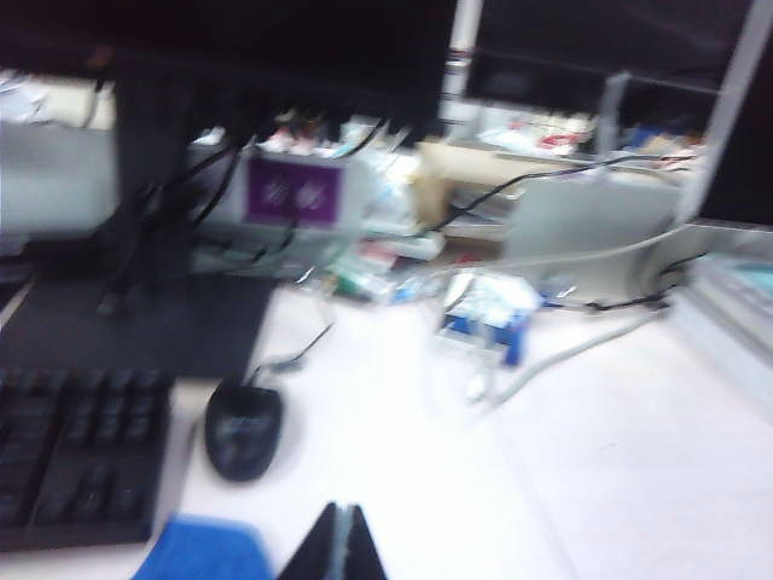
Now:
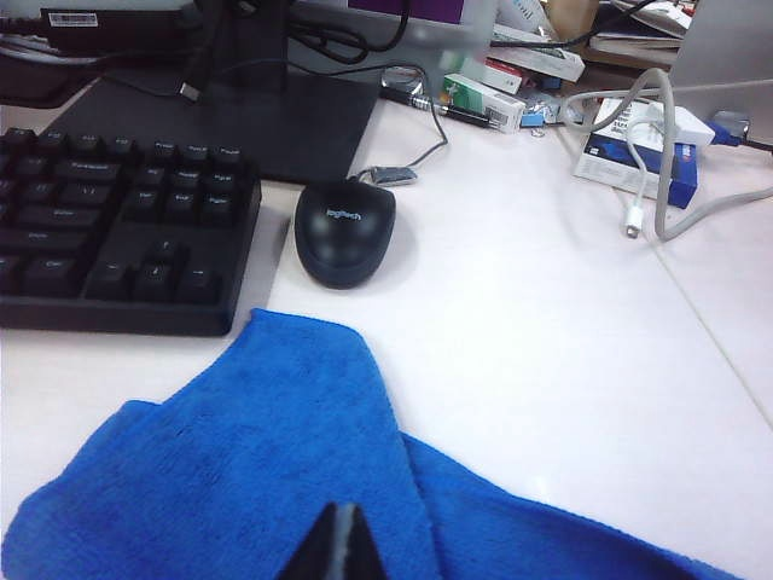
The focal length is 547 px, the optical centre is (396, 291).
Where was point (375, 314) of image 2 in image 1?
[270, 505]
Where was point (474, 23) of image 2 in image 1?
[347, 229]
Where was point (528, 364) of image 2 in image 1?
[391, 530]
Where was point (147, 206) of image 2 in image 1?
[80, 434]
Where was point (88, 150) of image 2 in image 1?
[29, 387]
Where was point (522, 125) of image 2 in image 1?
[392, 303]
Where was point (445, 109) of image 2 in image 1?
[328, 295]
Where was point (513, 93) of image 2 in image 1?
[386, 273]
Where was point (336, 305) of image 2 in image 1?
[238, 498]
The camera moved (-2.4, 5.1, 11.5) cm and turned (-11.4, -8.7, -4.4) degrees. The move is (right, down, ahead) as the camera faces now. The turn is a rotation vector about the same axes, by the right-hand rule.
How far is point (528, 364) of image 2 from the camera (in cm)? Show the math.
In image 1: (391, 530)
Lens distortion: small
Corrected for the turn = (391, 530) rotated by (11.4, 8.7, 4.4) degrees = (459, 413)
Shift in x = 459 - 528 = -69 px
Pixels from centre = 459 - 396 = 63 px
Depth = (focal length * move right - pixels from centre * move ahead) / shift = (547 * (-2.4) - 63 * 11.5) / (-69) = (-1312.8 - 724.5) / (-69) = -2037.3 / (-69) = 29.5 cm
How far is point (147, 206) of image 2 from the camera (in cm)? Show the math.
In image 1: (80, 434)
Lens distortion: small
Corrected for the turn = (80, 434) rotated by (11.4, 8.7, 4.4) degrees = (184, 297)
Shift in y = 297 - 206 = 91 px
Pixels from centre = 297 - 291 = 6 px
Depth = (focal length * move down - pixels from centre * move ahead) / shift = (547 * 5.1 - 6 * 11.5) / 91 = (2789.7 - 69) / 91 = 2720.7 / 91 = 29.9 cm
